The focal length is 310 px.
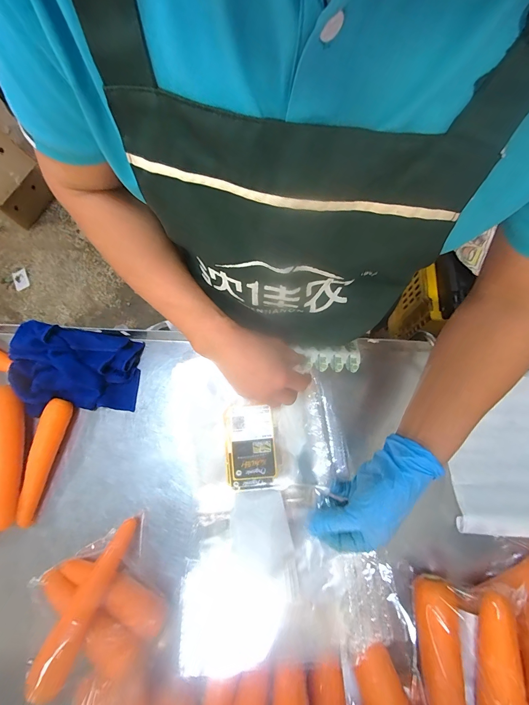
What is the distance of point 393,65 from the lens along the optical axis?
0.15 meters

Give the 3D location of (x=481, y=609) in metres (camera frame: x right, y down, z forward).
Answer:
(0.241, 0.286, 0.348)

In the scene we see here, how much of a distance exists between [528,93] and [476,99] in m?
0.02

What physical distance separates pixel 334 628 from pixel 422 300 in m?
0.51

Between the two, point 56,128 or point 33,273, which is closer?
point 56,128

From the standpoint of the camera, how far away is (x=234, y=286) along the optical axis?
1.011 feet

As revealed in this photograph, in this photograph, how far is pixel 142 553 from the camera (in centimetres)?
42.7

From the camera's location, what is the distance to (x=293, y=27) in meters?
0.14

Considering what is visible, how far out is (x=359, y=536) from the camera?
1.051 feet

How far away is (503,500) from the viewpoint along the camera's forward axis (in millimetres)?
428

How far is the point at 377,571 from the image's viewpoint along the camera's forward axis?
0.37 metres

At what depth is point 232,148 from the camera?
18.6 centimetres

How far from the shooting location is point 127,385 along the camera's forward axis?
484mm

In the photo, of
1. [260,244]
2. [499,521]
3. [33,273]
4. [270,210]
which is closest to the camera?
[270,210]

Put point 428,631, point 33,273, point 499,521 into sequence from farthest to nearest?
point 33,273, point 499,521, point 428,631

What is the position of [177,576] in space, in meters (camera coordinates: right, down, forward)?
(-0.114, 0.292, 0.408)

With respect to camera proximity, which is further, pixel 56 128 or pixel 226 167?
pixel 56 128

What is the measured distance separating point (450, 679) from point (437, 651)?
0.082ft

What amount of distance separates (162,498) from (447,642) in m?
0.38

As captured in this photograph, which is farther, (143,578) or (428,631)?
(143,578)

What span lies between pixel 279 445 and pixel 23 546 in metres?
0.40

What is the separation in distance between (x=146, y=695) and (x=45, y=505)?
26.7 cm

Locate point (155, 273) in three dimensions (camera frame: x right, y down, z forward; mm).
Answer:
(-114, -82, 326)
